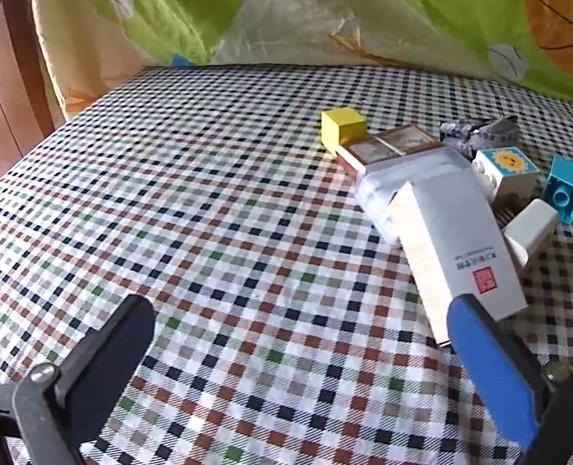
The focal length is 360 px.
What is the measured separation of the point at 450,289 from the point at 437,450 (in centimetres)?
7.0

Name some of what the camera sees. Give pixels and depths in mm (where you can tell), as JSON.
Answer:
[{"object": "white carton", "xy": [468, 246], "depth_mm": 145}, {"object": "clear plastic case", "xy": [402, 177]}, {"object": "checked tablecloth", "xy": [205, 263], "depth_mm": 199}]

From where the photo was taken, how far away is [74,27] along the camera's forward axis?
1.315 ft

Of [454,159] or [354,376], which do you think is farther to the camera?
[454,159]

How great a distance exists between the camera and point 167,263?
200 millimetres

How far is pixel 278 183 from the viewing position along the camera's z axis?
0.810 ft

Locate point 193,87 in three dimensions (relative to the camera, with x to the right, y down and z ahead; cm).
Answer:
(-11.3, -17.1, 38.9)

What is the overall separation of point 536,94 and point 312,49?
1.003 ft

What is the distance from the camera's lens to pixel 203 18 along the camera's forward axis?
0.36m

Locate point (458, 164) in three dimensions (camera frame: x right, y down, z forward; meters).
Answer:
(0.114, -0.043, 0.211)

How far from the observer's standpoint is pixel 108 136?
0.32m

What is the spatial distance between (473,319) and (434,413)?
0.211ft

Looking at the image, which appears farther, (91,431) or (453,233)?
(453,233)

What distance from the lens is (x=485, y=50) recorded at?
335mm

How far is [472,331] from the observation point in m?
0.09

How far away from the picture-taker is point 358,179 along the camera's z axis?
0.22 metres

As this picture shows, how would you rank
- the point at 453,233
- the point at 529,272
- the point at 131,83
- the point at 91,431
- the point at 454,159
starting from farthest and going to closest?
the point at 131,83, the point at 454,159, the point at 529,272, the point at 453,233, the point at 91,431

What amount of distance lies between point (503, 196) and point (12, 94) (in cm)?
74.6
